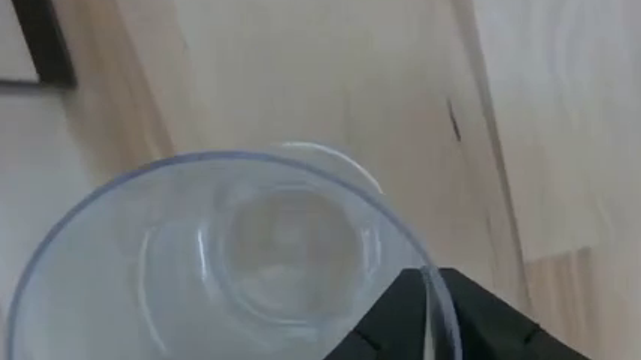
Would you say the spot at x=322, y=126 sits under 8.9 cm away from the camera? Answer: no
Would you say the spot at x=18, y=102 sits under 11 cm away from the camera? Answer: no
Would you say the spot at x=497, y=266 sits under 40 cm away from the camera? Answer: yes
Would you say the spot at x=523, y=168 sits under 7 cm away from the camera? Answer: no
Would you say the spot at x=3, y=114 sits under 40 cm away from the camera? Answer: yes
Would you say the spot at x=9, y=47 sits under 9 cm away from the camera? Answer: no
